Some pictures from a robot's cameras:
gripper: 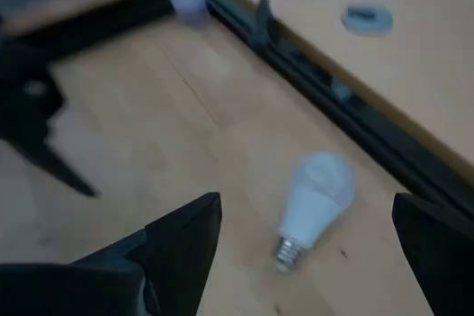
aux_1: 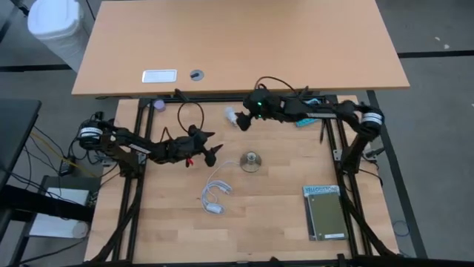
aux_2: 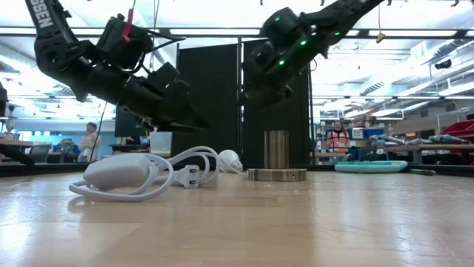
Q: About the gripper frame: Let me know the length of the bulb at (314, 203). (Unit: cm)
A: 9.0 centimetres
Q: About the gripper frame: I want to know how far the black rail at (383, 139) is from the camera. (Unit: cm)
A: 29.8 centimetres
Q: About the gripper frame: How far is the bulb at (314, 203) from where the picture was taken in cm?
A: 24.8 centimetres
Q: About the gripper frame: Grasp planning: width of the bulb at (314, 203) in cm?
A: 4.6 centimetres
